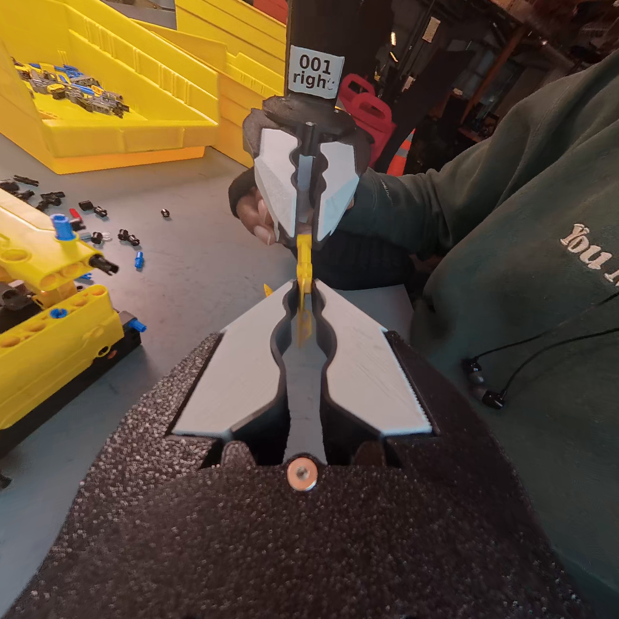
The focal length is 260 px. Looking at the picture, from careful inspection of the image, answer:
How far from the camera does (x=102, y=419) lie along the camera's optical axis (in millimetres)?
144

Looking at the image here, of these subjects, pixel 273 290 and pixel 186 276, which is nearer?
pixel 186 276

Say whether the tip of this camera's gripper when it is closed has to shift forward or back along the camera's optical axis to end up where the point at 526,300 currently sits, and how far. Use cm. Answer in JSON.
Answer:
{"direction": "forward", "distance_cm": 5.1}

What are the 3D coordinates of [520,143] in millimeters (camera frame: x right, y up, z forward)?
(224, 176, 275)

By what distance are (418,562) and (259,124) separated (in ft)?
0.738

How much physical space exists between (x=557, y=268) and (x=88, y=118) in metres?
0.535

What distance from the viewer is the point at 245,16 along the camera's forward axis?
20.50 inches

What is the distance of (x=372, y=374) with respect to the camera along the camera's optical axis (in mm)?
80

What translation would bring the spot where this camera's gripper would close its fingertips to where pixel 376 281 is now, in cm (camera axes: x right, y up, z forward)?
(8.2, 2.0, 16.5)

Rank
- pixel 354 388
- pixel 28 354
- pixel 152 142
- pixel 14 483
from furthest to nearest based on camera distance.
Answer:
1. pixel 152 142
2. pixel 14 483
3. pixel 28 354
4. pixel 354 388

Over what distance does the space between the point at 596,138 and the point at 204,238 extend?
34.6 cm

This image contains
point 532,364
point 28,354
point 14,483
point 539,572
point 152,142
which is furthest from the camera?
point 152,142

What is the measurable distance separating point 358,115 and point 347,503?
1263mm

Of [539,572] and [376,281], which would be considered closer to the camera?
[539,572]

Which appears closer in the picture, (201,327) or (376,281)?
(201,327)

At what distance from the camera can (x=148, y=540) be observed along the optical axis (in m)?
0.043

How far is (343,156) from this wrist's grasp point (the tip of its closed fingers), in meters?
0.094

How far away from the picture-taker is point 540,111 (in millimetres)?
259

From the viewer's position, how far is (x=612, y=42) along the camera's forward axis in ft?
11.955

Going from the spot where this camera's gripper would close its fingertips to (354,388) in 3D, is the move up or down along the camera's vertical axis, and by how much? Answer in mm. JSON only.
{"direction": "down", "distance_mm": 37}

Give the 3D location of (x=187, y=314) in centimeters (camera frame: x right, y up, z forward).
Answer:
(-9.7, -0.4, 20.7)

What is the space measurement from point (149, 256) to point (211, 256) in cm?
5.2

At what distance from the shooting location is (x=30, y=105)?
0.671 feet

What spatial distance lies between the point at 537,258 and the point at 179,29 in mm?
775

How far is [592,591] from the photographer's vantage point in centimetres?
14.4

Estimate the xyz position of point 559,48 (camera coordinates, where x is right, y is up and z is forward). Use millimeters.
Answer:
(3929, 4091, 4076)

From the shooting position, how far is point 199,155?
0.380 meters
